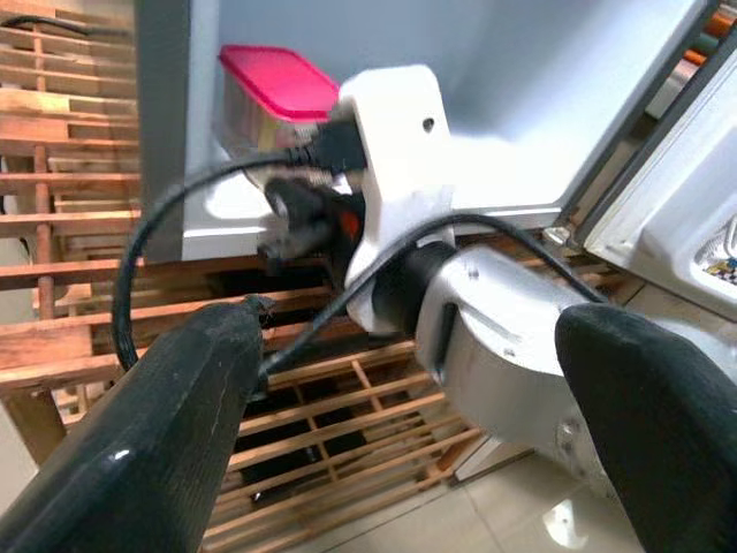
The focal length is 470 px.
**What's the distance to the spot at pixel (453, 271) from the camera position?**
7.5in

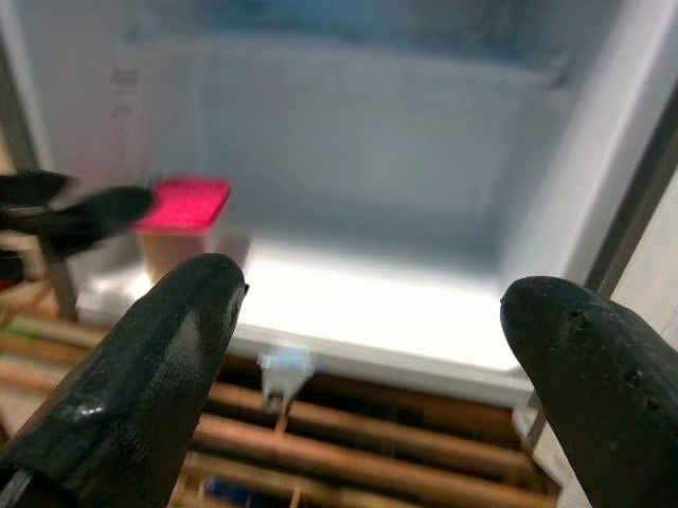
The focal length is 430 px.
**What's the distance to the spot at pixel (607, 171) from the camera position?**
11.0in

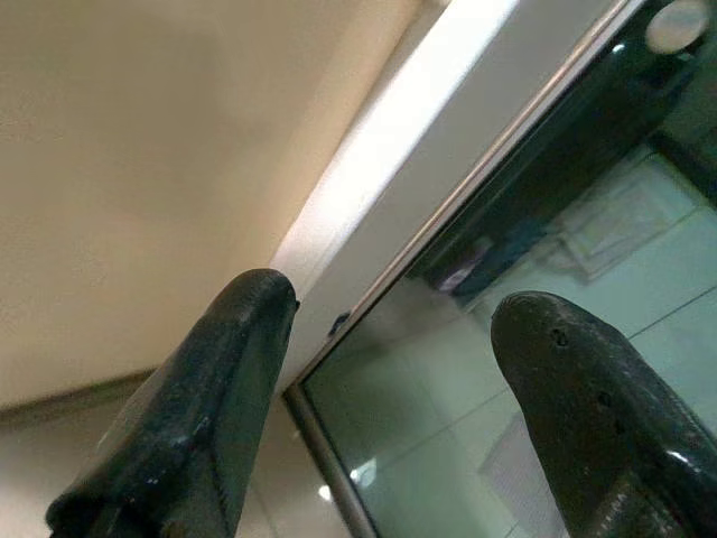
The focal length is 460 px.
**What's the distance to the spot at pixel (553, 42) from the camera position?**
16.1in

